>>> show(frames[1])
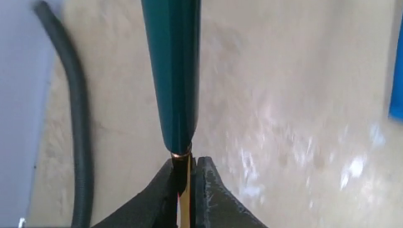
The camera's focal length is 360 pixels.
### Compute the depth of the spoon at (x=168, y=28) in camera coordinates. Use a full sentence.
The depth at the spoon at (x=168, y=28) is 3.2 inches.

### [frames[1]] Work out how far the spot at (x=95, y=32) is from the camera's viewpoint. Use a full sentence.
The spot at (x=95, y=32) appears at a camera distance of 19.3 inches.

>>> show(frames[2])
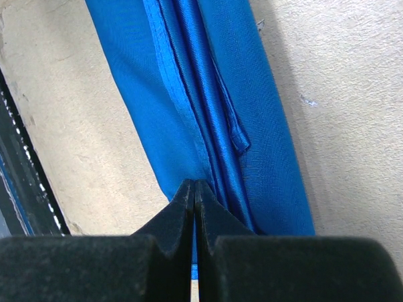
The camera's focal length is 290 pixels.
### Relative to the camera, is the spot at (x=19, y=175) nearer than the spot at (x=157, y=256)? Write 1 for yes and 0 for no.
0

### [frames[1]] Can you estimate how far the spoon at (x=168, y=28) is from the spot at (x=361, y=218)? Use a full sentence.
The spot at (x=361, y=218) and the spoon at (x=168, y=28) sit about 13.1 inches from each other.

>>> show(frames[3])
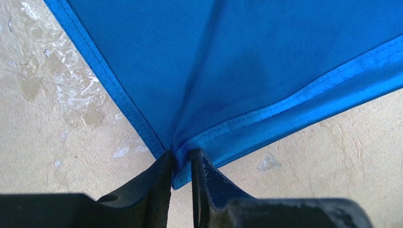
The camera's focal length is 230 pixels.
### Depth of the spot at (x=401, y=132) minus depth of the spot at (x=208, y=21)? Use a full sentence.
How much farther the spot at (x=401, y=132) is than the spot at (x=208, y=21) from the camera: 2.2 inches.

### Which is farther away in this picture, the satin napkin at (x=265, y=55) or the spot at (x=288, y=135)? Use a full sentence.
Between the satin napkin at (x=265, y=55) and the spot at (x=288, y=135), the one lying at greater depth is the spot at (x=288, y=135).

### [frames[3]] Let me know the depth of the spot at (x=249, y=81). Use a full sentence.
Measured from the camera, the spot at (x=249, y=81) is 5.4 inches away.

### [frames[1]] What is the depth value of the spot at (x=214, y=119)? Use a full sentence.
Seen from the camera, the spot at (x=214, y=119) lies at a depth of 16.3 inches.

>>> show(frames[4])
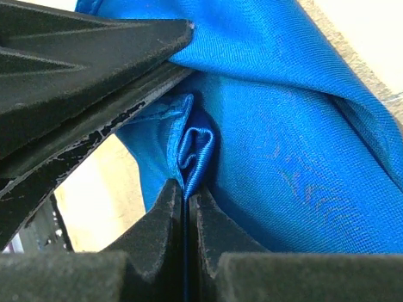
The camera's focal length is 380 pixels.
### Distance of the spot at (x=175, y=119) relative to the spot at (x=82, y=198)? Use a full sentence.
distance from the spot at (x=82, y=198) to the spot at (x=175, y=119) is roughly 6.2 inches

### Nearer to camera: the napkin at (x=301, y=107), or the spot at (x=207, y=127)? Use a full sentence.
Of the napkin at (x=301, y=107) and the spot at (x=207, y=127), the one in front from the camera's view is the napkin at (x=301, y=107).

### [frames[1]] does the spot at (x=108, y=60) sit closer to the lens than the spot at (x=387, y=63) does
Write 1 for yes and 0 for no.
0

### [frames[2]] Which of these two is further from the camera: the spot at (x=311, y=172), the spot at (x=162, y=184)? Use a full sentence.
Looking at the spot at (x=311, y=172) and the spot at (x=162, y=184), the one further back is the spot at (x=162, y=184).

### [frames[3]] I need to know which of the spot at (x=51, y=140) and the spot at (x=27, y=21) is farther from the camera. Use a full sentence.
Of the spot at (x=51, y=140) and the spot at (x=27, y=21), the one sitting further away is the spot at (x=51, y=140).

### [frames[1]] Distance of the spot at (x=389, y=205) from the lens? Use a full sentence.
The distance from the camera to the spot at (x=389, y=205) is 13.2 inches.

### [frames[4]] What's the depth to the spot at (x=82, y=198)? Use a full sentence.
The range from the camera to the spot at (x=82, y=198) is 10.6 inches.

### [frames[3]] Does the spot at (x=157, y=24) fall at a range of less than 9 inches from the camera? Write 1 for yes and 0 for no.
1

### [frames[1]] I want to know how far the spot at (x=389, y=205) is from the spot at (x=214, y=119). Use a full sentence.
In the real scene, the spot at (x=389, y=205) and the spot at (x=214, y=119) are separated by 7.8 inches, point to point.

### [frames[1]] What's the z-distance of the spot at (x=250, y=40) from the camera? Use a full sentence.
Along the camera's viewing axis, the spot at (x=250, y=40) is 15.4 inches out.

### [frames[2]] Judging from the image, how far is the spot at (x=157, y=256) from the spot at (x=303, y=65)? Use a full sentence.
The 3D distance between the spot at (x=157, y=256) and the spot at (x=303, y=65) comes to 4.0 inches.

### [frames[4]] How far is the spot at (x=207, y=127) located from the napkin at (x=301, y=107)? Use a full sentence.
Measured point to point, the spot at (x=207, y=127) and the napkin at (x=301, y=107) are 1.5 inches apart.

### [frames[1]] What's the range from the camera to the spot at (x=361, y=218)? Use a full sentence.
The depth of the spot at (x=361, y=218) is 13.6 inches.

